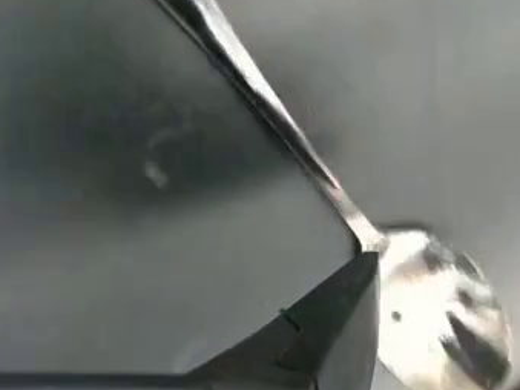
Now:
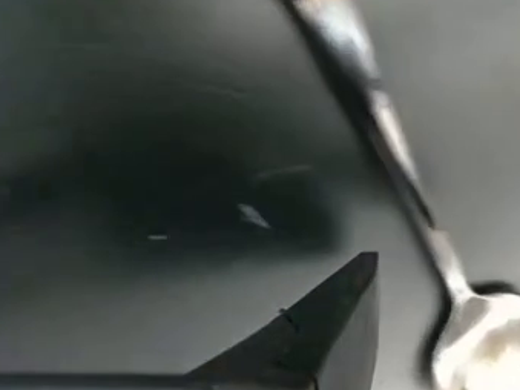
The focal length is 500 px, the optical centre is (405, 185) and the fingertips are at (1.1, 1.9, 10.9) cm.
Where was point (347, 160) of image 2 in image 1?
[241, 127]
